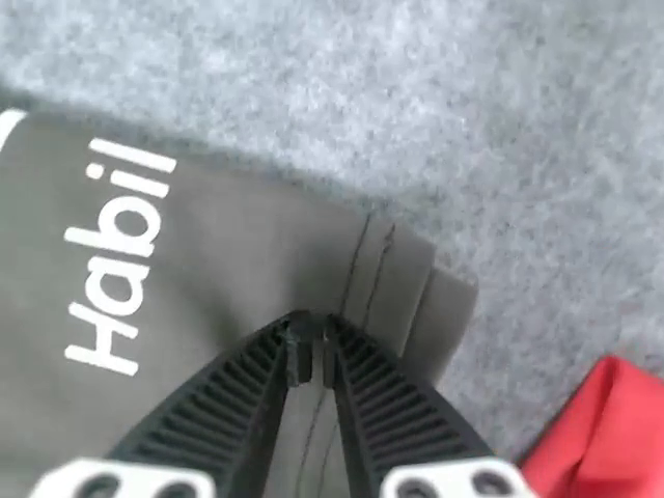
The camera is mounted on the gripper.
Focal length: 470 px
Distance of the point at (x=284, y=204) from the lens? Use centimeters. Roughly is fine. ~12cm.
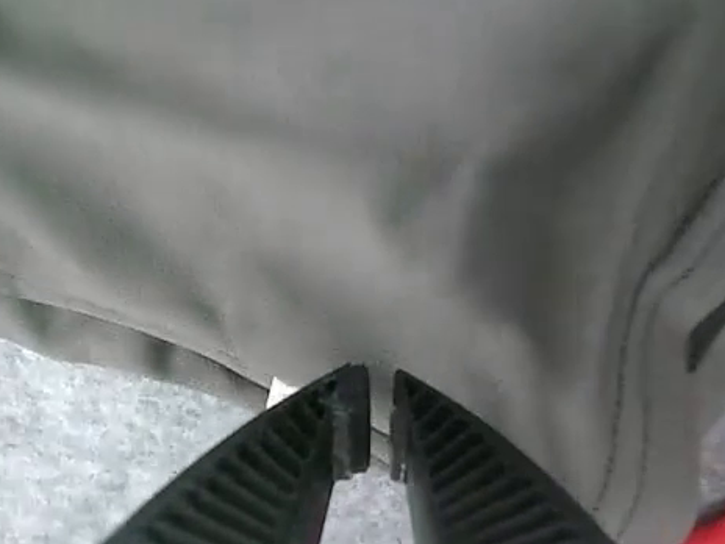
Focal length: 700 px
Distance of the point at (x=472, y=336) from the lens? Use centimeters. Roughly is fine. ~15cm.
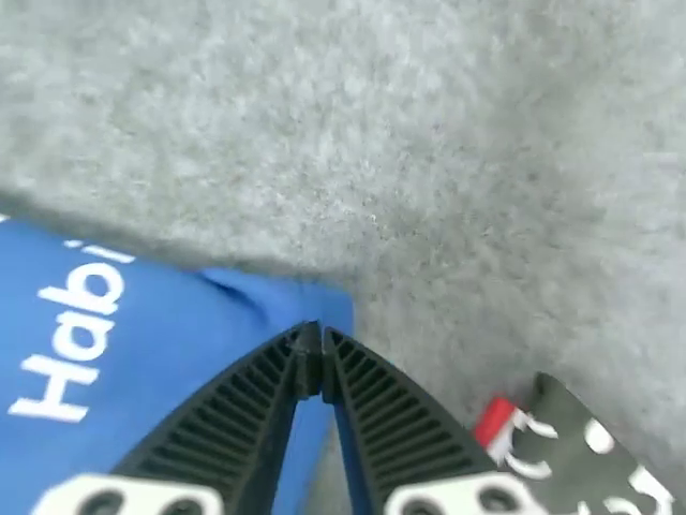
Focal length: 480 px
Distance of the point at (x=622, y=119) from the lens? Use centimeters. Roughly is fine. ~18cm.
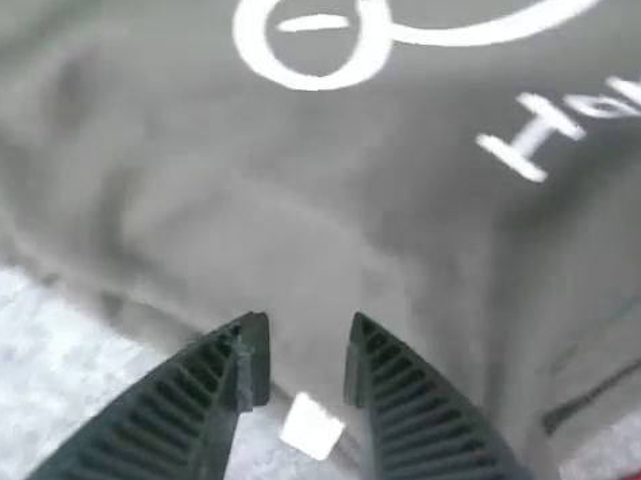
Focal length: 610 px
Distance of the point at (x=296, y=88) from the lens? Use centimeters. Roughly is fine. ~15cm.
